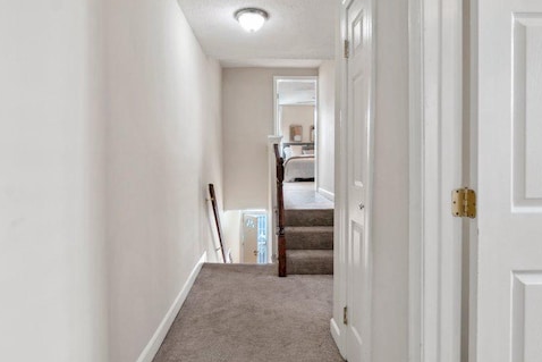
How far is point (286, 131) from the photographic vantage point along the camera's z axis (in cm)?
1171

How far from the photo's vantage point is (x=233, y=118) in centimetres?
587

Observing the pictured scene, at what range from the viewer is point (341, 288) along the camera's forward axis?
2094 millimetres

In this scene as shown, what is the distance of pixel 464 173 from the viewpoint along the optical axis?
1085mm

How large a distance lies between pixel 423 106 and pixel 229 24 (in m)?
2.66

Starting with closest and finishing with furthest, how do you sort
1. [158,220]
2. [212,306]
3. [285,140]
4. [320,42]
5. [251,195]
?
1. [158,220]
2. [212,306]
3. [320,42]
4. [251,195]
5. [285,140]

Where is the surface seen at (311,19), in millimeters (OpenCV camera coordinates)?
(382, -1522, 3121)

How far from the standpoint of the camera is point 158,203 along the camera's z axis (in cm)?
226

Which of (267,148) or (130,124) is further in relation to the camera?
(267,148)

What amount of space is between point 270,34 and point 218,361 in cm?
306

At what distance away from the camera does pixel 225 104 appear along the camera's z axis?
19.1 feet

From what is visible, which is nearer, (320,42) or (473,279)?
(473,279)

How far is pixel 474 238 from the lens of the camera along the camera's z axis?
1.04 metres

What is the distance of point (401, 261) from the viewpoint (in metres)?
1.26

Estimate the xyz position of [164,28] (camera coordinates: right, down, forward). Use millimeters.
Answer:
(-759, -1093, 2388)

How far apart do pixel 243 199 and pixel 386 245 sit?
4.67 m

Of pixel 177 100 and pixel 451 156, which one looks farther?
pixel 177 100

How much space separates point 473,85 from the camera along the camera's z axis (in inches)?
40.3

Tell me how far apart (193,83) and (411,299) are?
3021 millimetres

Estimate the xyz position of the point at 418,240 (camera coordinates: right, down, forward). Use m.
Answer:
(0.49, 0.19, 1.12)

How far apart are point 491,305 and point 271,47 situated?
3594mm

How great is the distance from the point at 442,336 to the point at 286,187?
18.1 ft

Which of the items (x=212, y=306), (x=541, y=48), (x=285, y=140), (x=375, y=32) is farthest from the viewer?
(x=285, y=140)
